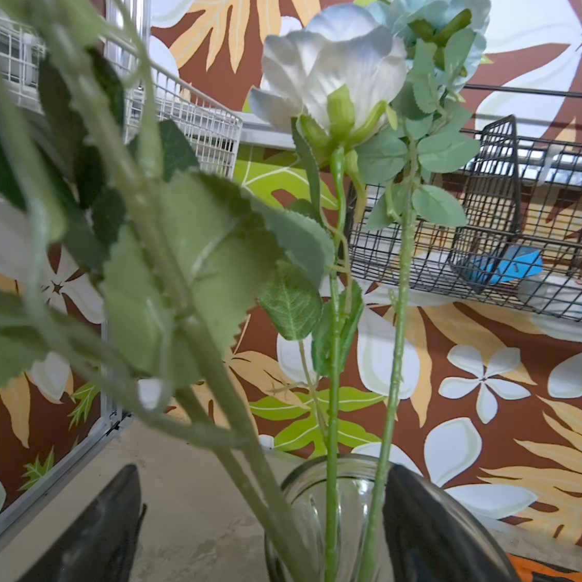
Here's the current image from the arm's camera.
end effector aim correction toward the stem near (367, 562) - 0.041 m to the right, then 0.065 m down
remaining TCP advance to the stem near (367, 562) - 0.015 m
